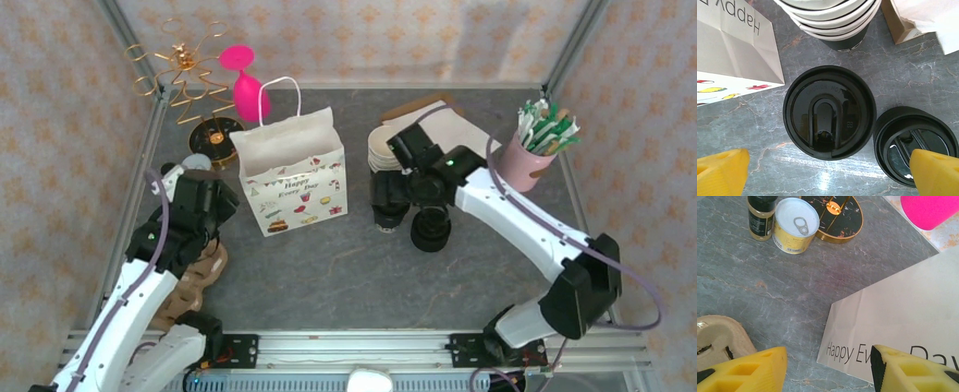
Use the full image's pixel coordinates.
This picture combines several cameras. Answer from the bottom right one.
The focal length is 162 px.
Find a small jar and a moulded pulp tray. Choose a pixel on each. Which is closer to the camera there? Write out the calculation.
Small jar: at (760, 216), depth ~ 23.7 cm
Moulded pulp tray: at (719, 336), depth ~ 21.0 cm
Compare the depths: 21.0 < 23.7
Answer: moulded pulp tray
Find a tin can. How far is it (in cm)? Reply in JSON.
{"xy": [796, 224], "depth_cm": 26.4}
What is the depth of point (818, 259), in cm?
33.3
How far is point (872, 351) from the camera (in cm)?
8.8
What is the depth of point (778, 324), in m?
0.27
